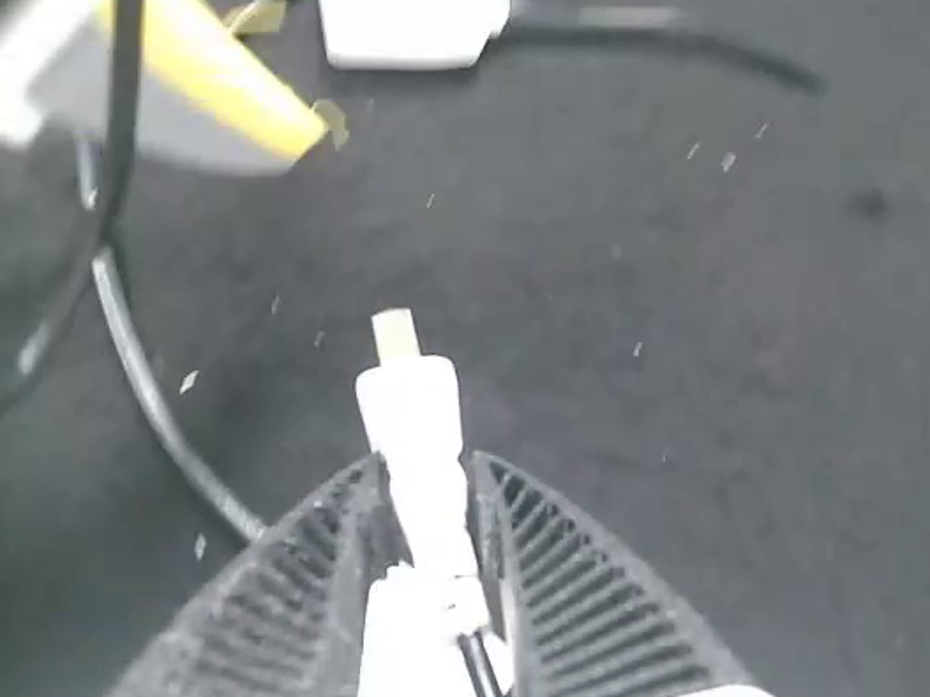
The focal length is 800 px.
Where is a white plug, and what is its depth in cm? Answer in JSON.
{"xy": [417, 14], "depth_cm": 23.2}
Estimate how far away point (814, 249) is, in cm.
27.1
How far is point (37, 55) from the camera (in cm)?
10.3
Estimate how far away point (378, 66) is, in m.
0.25
